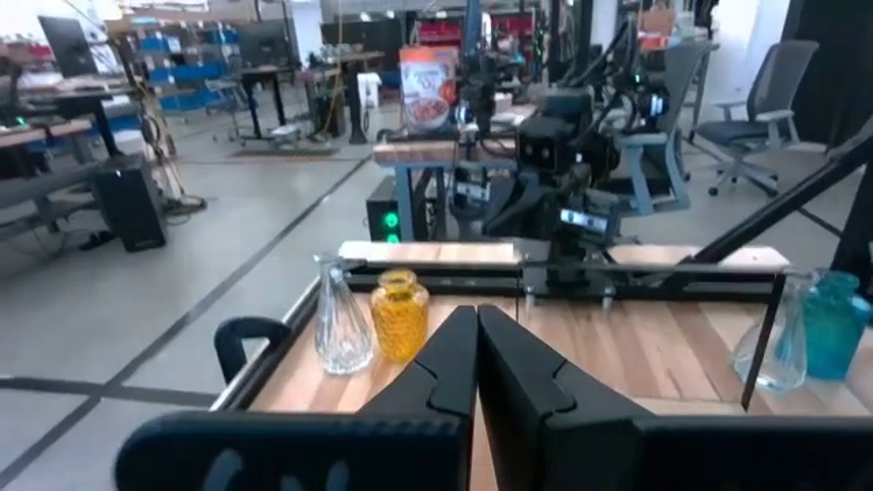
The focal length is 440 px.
Compared with the spot now at the image centre, does the blue vase seen at (x=835, y=307) slip out of the picture later or earlier when the camera turns left? Answer: Earlier.
Scanning the image from right to left, is the amber vase seen at (x=398, y=299) passed before the blue vase seen at (x=835, y=307)? Answer: No.
